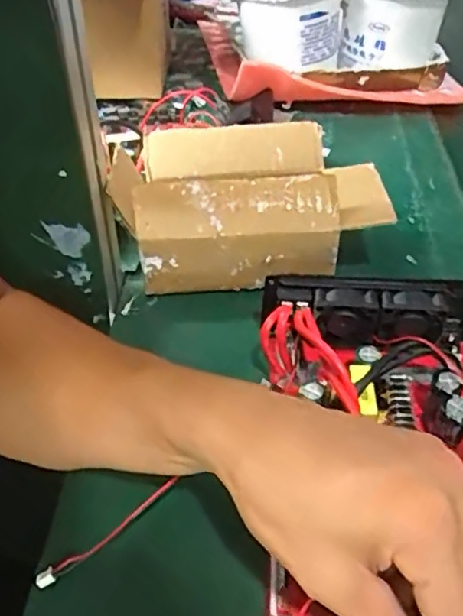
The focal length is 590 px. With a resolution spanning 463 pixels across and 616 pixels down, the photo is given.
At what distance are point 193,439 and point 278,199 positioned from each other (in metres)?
0.21

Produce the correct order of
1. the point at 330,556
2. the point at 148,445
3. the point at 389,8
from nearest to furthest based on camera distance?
the point at 330,556
the point at 148,445
the point at 389,8

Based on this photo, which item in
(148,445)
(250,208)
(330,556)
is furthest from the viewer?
(250,208)

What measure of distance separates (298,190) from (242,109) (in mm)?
230

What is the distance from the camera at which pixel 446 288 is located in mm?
361

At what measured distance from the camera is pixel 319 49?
0.64m

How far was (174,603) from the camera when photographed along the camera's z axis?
0.30 metres

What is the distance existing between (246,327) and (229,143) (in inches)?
5.98

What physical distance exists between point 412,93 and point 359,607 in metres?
0.61

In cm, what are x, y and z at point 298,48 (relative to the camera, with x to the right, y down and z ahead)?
(7.2, -28.2, 63.0)

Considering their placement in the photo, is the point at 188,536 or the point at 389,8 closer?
the point at 188,536

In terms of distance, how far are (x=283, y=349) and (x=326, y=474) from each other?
153 mm

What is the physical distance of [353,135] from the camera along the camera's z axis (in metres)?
0.63

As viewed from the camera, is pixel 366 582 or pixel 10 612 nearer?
pixel 366 582

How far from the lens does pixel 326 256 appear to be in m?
0.43

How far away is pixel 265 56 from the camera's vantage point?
2.050ft

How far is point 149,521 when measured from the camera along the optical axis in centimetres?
31.9

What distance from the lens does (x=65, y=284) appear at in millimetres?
391

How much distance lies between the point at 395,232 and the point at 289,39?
26.6 centimetres

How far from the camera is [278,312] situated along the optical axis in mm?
364

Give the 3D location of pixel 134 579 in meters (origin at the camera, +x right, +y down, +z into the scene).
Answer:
(-0.050, 0.140, 0.303)

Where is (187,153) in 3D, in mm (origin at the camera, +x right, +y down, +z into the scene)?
(-35, -126, 471)

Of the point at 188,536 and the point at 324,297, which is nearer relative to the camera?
the point at 188,536
